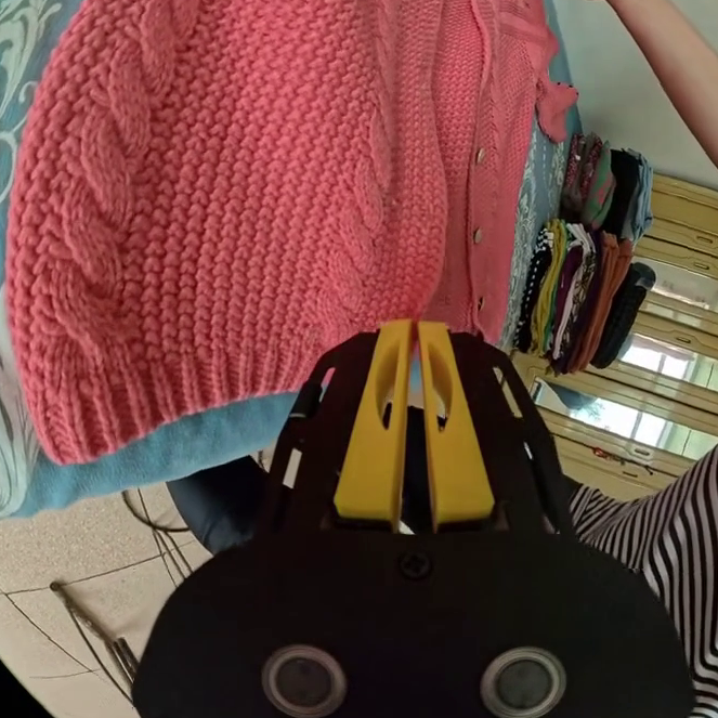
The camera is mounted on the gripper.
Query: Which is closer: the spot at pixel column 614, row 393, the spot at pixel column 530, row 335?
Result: the spot at pixel column 530, row 335
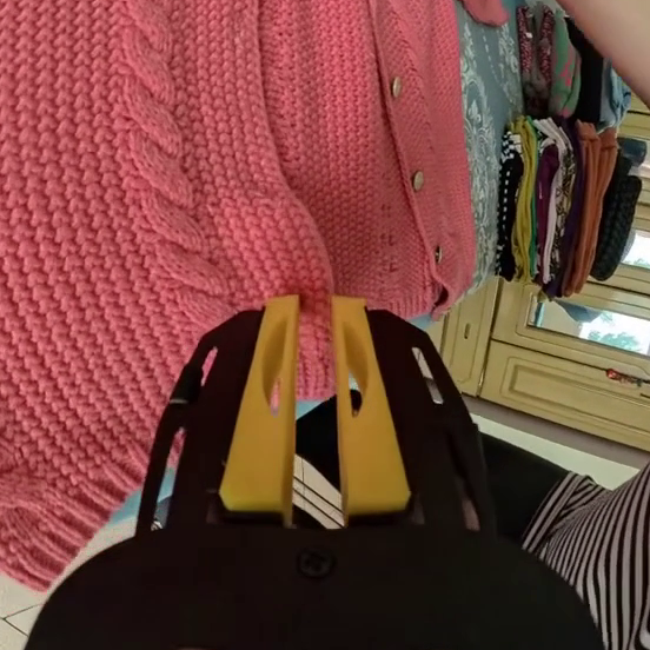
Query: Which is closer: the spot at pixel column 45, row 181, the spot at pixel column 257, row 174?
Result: the spot at pixel column 45, row 181
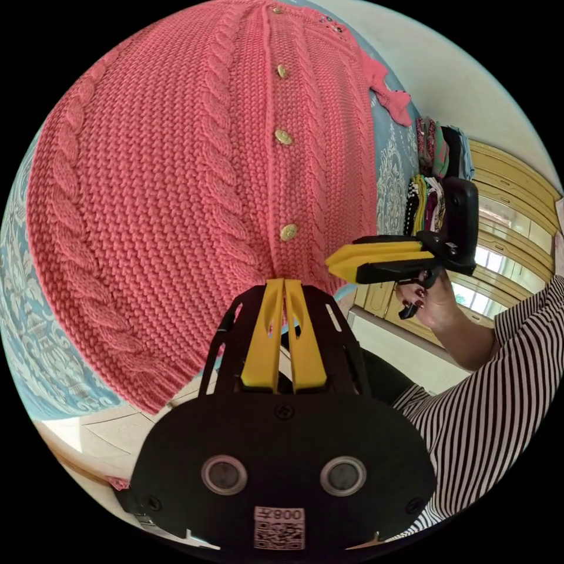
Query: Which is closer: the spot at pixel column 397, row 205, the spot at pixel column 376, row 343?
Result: the spot at pixel column 397, row 205
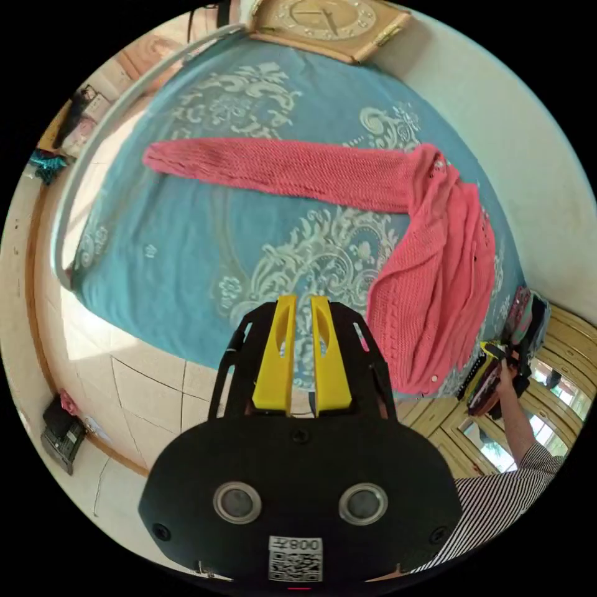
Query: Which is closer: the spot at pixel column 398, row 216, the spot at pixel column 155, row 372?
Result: the spot at pixel column 398, row 216
